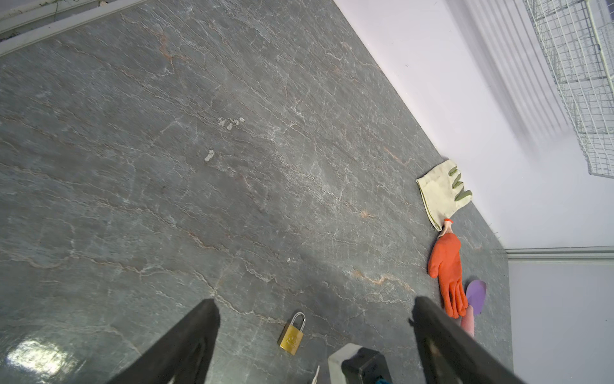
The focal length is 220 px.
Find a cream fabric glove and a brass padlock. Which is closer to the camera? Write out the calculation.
Cream fabric glove: pixel (444, 196), depth ≈ 58.1 cm
Brass padlock: pixel (291, 338), depth ≈ 26.4 cm
Compare the depths: 26.4 < 58.1
Closer: brass padlock
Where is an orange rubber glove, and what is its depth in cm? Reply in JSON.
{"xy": [444, 263], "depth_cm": 49.2}
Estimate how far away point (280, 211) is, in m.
0.303
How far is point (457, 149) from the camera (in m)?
0.653
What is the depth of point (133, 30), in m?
0.248
